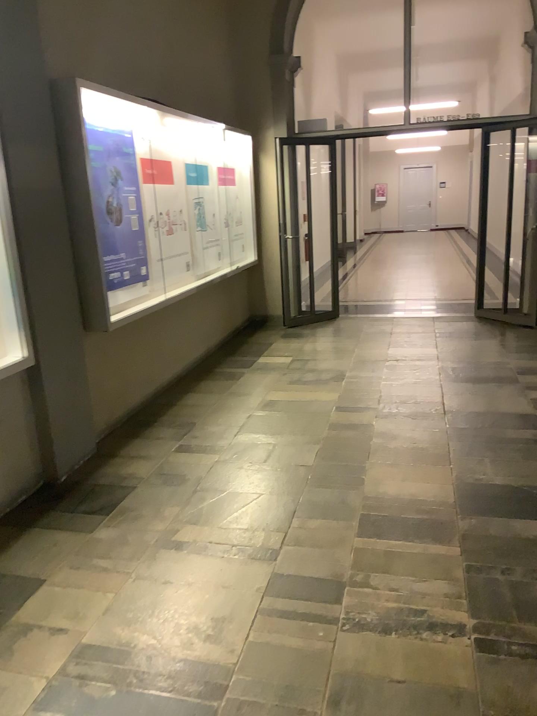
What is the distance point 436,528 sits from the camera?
2.70 metres

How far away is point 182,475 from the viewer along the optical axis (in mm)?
3375

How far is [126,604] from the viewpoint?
2.29 m

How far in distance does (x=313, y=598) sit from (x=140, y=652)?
66 centimetres

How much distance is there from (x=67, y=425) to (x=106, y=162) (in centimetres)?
173

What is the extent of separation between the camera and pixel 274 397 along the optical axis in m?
4.58

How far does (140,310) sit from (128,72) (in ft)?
5.62

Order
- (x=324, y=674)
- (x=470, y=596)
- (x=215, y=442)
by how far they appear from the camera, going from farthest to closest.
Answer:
(x=215, y=442) > (x=470, y=596) > (x=324, y=674)

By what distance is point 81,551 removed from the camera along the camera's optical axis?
2.67 metres

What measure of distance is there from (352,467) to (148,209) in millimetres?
2504

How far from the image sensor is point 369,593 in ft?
7.51

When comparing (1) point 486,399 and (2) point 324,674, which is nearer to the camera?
(2) point 324,674

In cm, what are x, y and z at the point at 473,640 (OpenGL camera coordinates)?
(70, -99, -203)

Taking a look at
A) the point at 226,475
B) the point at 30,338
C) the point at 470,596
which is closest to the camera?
the point at 470,596

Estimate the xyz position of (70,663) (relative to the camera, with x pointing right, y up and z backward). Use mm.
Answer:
(-666, -1055, -2006)

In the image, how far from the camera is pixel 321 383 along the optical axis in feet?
16.0

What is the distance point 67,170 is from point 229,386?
219 centimetres

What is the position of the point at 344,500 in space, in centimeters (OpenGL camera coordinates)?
(38, -76, -298)

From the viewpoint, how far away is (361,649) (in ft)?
6.60

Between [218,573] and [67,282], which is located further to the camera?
[67,282]

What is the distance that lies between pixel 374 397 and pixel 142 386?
1.77 m

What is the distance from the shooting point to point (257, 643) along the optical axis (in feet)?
6.75
